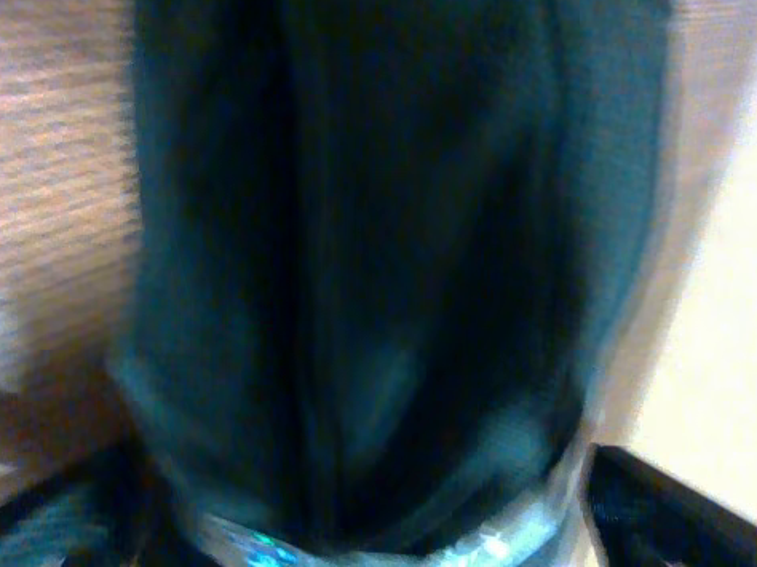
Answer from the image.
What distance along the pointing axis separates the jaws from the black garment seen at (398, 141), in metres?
0.033
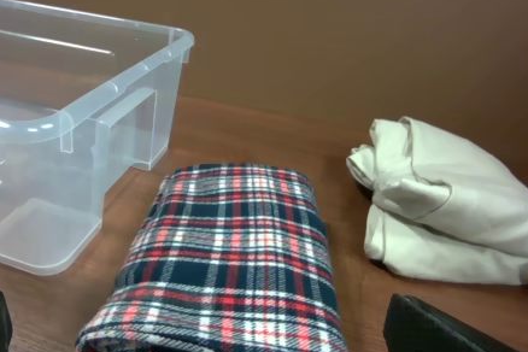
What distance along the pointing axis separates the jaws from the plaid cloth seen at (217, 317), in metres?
0.087
